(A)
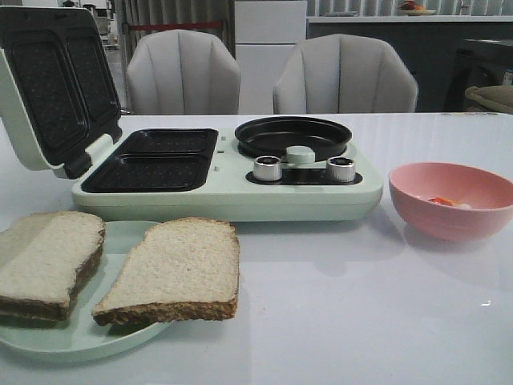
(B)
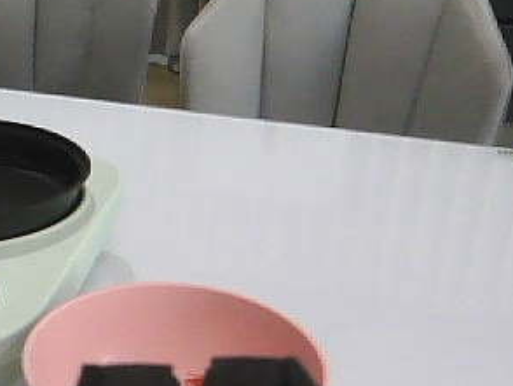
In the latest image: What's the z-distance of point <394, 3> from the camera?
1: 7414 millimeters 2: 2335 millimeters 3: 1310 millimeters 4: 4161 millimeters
3
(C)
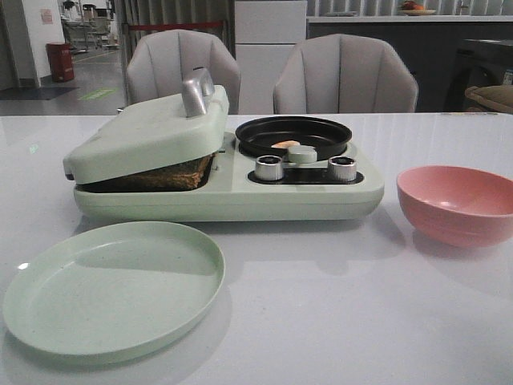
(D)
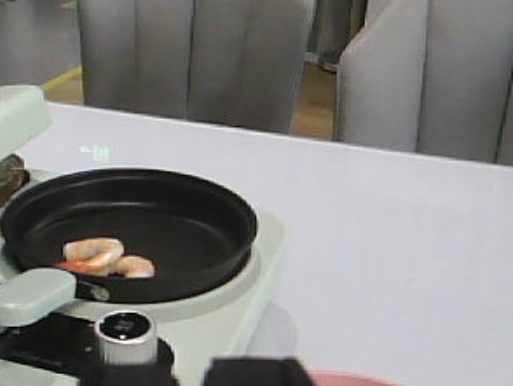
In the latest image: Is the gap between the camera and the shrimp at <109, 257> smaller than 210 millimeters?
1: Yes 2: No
2
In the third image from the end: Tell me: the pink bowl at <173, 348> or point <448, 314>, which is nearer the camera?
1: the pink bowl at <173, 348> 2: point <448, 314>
1
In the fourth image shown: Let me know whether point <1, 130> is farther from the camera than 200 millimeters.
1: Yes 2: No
1
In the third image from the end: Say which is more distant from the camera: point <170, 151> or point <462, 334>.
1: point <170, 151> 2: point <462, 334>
1
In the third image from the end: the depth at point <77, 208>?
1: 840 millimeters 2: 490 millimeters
2
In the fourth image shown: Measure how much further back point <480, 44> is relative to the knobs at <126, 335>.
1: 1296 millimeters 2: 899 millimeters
2
